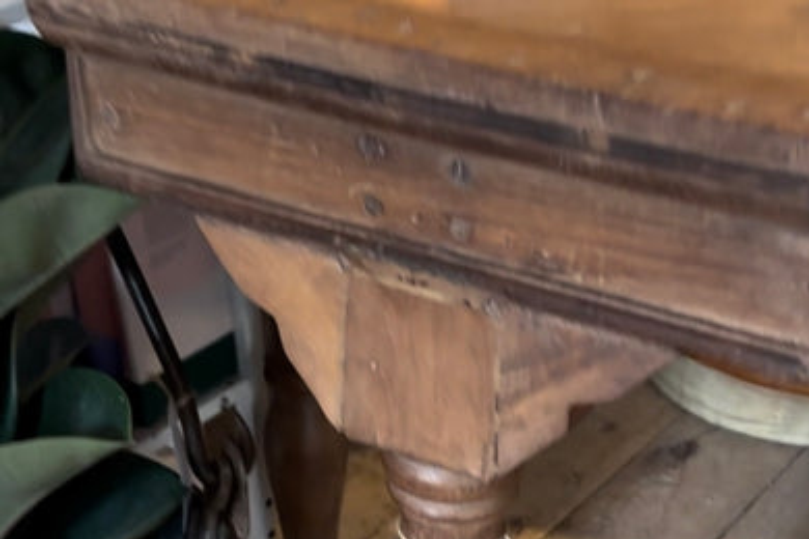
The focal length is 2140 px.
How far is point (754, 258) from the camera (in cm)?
76.4
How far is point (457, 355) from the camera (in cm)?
84.0
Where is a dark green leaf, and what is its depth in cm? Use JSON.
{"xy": [84, 407], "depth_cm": 98.7}
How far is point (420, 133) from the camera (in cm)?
78.8
